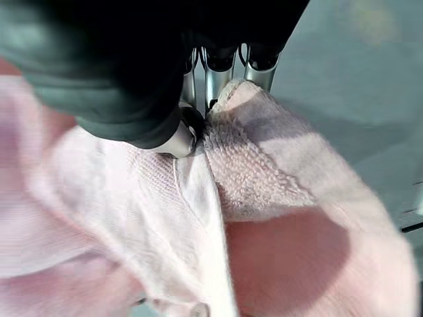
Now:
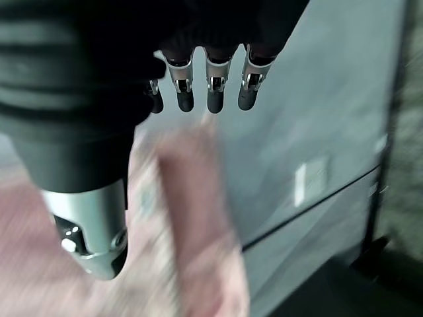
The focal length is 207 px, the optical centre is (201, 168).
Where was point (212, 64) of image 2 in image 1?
moved
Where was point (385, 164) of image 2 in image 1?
out of view
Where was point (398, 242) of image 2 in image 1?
out of view
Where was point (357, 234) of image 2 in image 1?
out of view
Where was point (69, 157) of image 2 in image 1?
on the gripper
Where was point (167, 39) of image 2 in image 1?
on the gripper
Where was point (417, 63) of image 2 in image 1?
out of view
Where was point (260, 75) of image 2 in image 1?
on the gripper
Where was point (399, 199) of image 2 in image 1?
out of view
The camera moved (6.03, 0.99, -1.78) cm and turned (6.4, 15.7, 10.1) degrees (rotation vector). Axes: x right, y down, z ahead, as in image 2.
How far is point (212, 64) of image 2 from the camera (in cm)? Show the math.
Same point in image 1: it moved, so can't triangulate
Estimated depth ≈ 13.1 cm
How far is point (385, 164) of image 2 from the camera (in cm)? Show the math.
Same point in image 1: out of view, so can't triangulate
Estimated depth ≈ 64.3 cm
